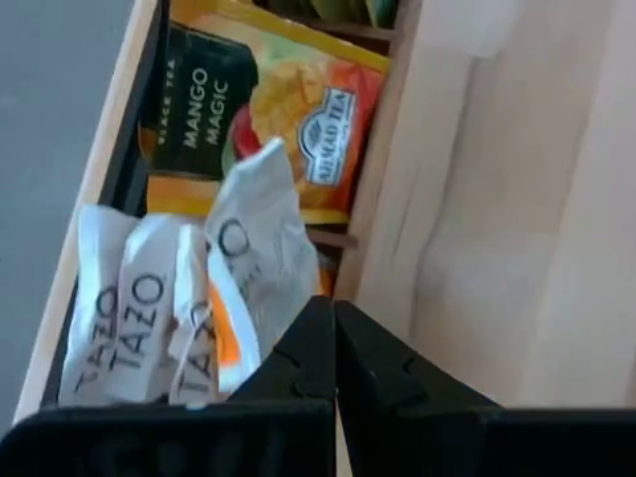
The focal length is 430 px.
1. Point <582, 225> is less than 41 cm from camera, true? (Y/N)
Y
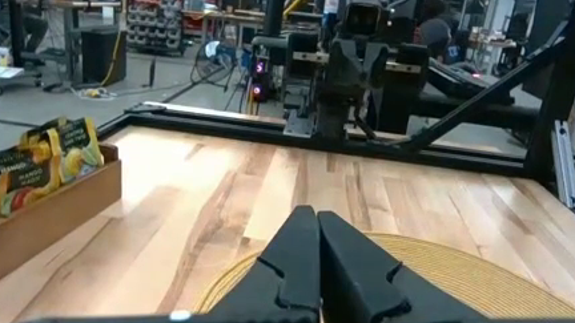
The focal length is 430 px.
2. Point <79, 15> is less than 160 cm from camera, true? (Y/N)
N
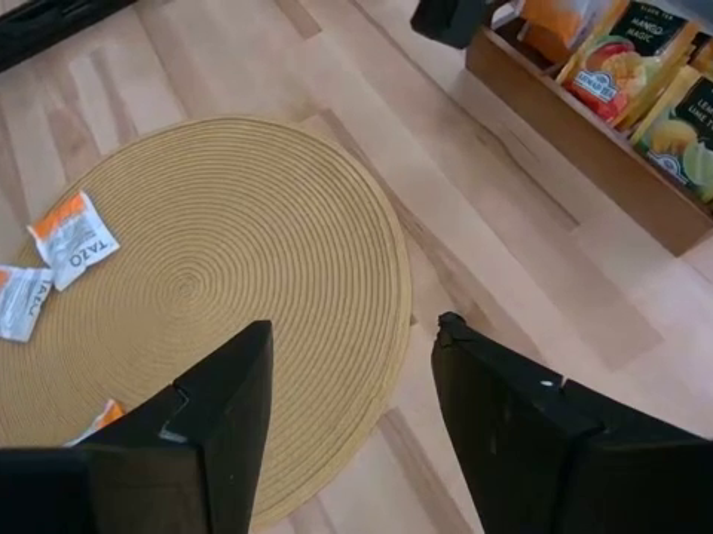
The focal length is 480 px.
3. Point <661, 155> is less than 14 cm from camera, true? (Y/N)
N
